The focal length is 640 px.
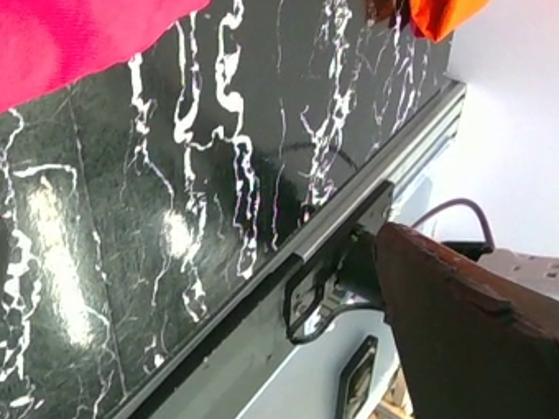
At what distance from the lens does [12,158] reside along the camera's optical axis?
0.270 meters

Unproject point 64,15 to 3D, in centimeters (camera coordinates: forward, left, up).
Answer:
(20.6, 7.3, 6.6)

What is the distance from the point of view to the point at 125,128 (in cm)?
32.6

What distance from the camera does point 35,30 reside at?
0.199 m

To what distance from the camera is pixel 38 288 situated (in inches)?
12.57

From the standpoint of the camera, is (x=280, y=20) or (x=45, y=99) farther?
(x=280, y=20)

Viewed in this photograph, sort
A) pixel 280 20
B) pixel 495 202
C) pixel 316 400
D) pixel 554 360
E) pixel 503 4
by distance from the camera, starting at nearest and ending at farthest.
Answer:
pixel 554 360 → pixel 280 20 → pixel 503 4 → pixel 316 400 → pixel 495 202

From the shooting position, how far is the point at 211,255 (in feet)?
1.499

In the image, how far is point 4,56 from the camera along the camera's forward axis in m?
0.194

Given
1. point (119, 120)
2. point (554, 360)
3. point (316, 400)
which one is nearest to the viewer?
point (554, 360)

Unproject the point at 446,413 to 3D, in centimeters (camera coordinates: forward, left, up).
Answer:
(11.3, -2.7, -3.3)

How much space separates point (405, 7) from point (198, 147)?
0.285 metres

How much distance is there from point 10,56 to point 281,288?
0.415 meters

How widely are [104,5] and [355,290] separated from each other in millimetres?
480

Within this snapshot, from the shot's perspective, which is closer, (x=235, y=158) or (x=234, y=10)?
(x=234, y=10)

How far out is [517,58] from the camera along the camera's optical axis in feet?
2.589

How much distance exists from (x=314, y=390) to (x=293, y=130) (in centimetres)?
41.5

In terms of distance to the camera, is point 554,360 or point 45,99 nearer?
point 554,360

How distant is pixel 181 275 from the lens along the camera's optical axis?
1.427ft

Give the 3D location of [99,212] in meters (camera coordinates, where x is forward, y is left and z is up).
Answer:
(0.335, 0.096, -0.002)

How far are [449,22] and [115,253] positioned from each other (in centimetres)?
36.7

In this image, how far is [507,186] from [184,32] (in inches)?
26.47

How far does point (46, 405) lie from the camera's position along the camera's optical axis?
36.6 centimetres
